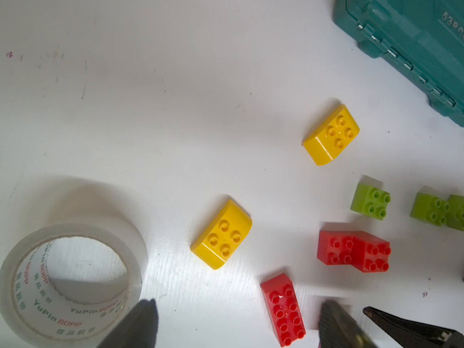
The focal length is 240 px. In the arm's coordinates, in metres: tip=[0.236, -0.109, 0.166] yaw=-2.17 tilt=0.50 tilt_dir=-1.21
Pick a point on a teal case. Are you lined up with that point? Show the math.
Teal case: pixel (458, 22)
Where the gripper would land: (193, 221)
Gap right in the image ≈ 0.258 m
Gap up in the image ≈ 0.183 m
Image right, in the arm's axes = (cos(yaw), sin(yaw)) = (cos(-2.17), sin(-2.17)) = (-0.564, -0.826)
Image up, in the arm's axes = (-sin(yaw), cos(yaw)) = (0.826, -0.564)
Move = gap right · image right + gap up · image up = 0.258 · (-0.564, -0.826) + 0.183 · (0.826, -0.564) = (0.006, -0.316) m
New position = tip + move = (0.236, -0.109) + (0.006, -0.316) = (0.242, -0.425) m
Distance to move = √(0.006² + (-0.316)²) = 0.316 m
Lined up (within 0.02 m)? 0.316 ≥ 0.02, so no
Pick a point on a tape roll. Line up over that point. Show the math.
Tape roll: pixel (61, 324)
Where the gripper would land: (193, 221)
Gap right in the image ≈ -0.108 m
Gap up in the image ≈ -0.064 m
Image right, in the arm's axes = (cos(yaw), sin(yaw)) = (cos(-2.17), sin(-2.17)) = (-0.564, -0.826)
Image up, in the arm's axes = (-sin(yaw), cos(yaw)) = (0.826, -0.564)
Move = gap right · image right + gap up · image up = -0.108 · (-0.564, -0.826) + (-0.064) · (0.826, -0.564) = (0.008, 0.125) m
New position = tip + move = (0.236, -0.109) + (0.008, 0.125) = (0.244, 0.016) m
Distance to move = √(0.008² + 0.125²) = 0.125 m
Already lined up (within 0.02 m)? 0.125 ≥ 0.02, so no
